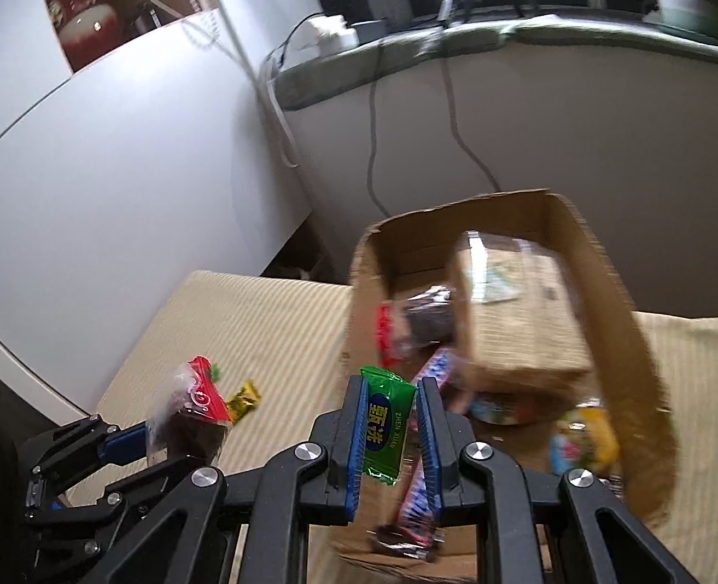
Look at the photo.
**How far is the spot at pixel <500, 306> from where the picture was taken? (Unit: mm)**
188 mm

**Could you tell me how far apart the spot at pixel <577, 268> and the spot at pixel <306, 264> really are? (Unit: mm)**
697 mm

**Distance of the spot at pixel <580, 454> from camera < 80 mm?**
no

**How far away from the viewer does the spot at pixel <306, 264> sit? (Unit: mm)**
844 mm

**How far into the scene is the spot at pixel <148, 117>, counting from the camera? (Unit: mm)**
406 mm

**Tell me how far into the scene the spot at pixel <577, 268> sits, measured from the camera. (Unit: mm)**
216 mm

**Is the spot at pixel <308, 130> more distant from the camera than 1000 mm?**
no

